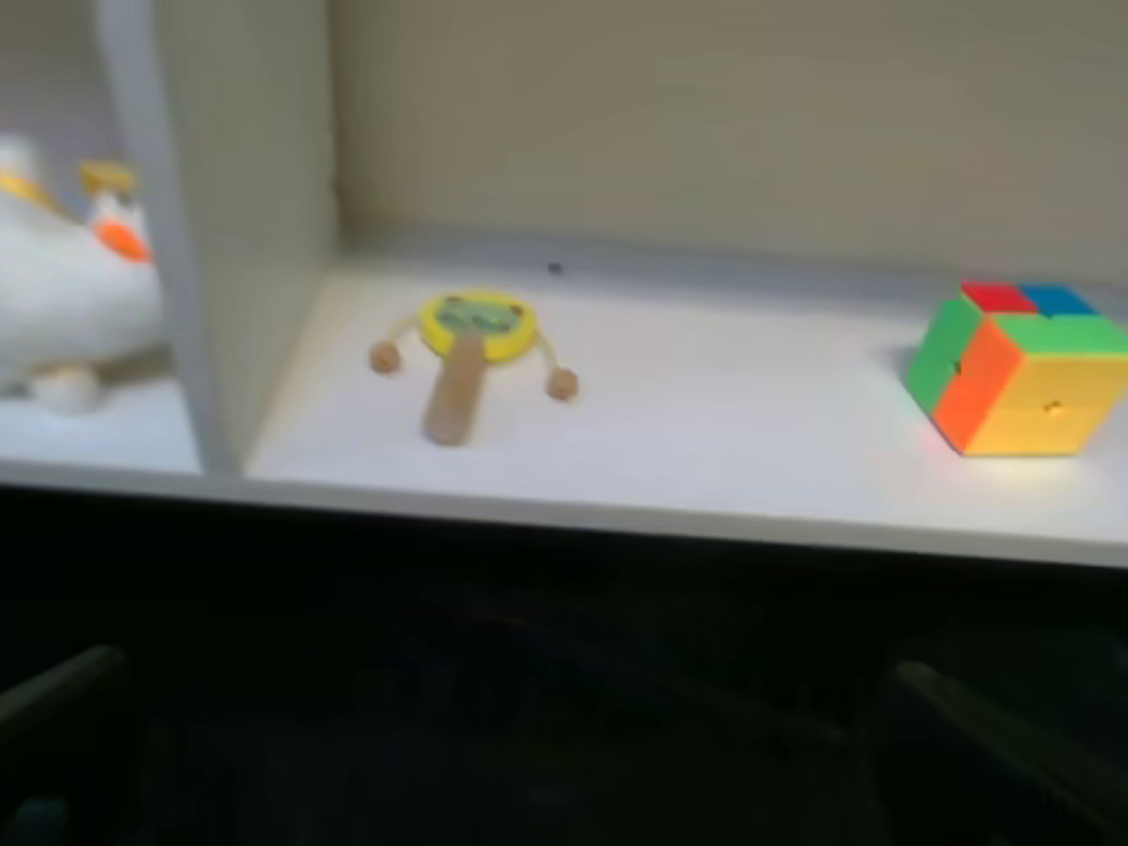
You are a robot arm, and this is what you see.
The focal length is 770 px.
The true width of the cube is 2.8 inches.
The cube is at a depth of 10.5 inches.
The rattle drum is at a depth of 12.3 inches.
